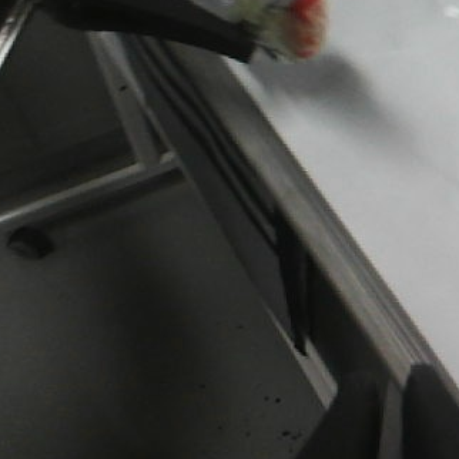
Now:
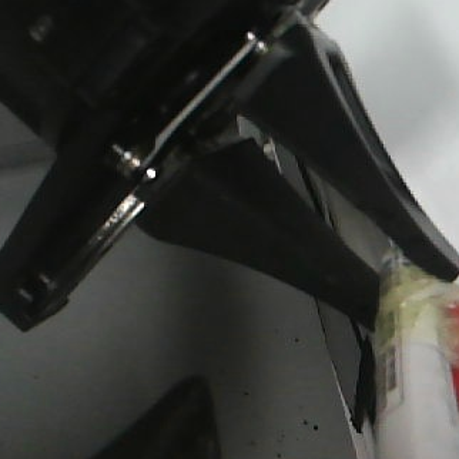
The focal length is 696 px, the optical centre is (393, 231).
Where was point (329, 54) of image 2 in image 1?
moved
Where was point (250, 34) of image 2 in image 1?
out of view
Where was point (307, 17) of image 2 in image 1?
out of view
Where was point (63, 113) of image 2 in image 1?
moved
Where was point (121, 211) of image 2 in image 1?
moved
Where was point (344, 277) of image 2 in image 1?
moved
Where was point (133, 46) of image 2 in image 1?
out of view
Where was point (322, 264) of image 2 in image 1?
moved
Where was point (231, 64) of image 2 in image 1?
out of view
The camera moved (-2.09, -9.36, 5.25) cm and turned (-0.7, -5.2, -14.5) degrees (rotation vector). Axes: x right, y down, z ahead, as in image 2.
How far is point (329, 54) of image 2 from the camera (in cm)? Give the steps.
In image 1: it moved, so can't triangulate
Depth by eye ≈ 16.4 cm
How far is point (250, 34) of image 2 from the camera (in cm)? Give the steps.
In image 1: out of view, so can't triangulate
Depth by eye ≈ 15.2 cm
